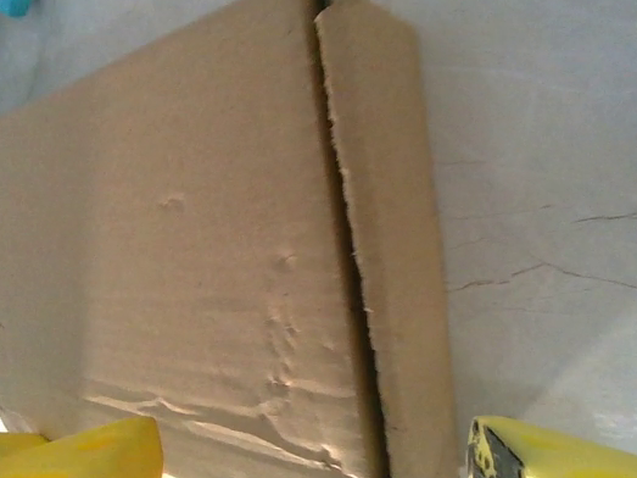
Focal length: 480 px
Input: The spot at (503, 190) or the spot at (328, 118): which one is nearer the camera?
Output: Pretty sure it's the spot at (328, 118).
Input: Could you estimate how far the spot at (502, 368) is from the camera?
Output: 16.0 cm, roughly.
Input: What is the depth value of the spot at (590, 267)?
Output: 13.9 cm, roughly.
Input: Tell me if the spot at (333, 261) is nearer to the camera than 20 cm.
Output: yes
Input: Distance from the spot at (502, 368) to the spot at (536, 361)?
Output: They're about 1.1 cm apart.
